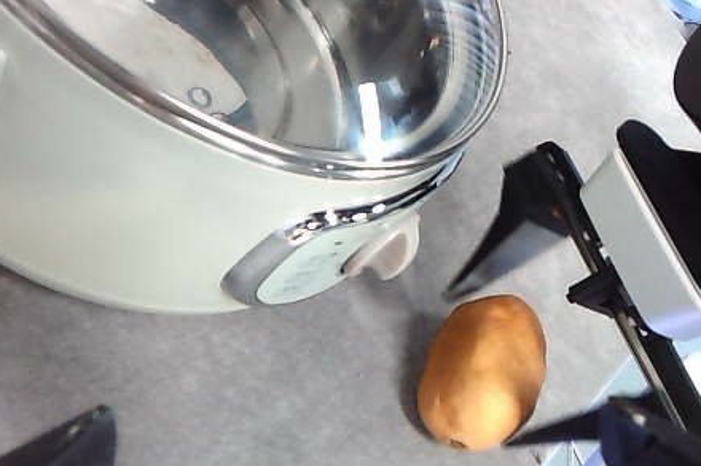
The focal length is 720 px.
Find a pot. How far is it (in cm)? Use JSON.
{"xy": [231, 135], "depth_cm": 20.8}
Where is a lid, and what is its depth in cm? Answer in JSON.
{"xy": [317, 35], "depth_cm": 38.2}
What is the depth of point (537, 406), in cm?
45.2
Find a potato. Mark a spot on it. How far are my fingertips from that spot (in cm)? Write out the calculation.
Where the fingertips would meet: at (358, 425), depth: about 13.3 cm
Potato: at (483, 374), depth: about 36.6 cm
Forward = object depth - fingertip depth = 36.6 - 13.3 = 23.3 cm
Right of the fingertips: about 6.3 cm
Down from the fingertips: about 2.1 cm
Total distance = sqrt(forward^2 + right^2 + down^2) = sqrt(23.3^2 + 6.3^2 + 2.1^2) = 24.2 cm
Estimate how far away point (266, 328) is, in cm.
35.8
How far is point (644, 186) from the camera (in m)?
0.267
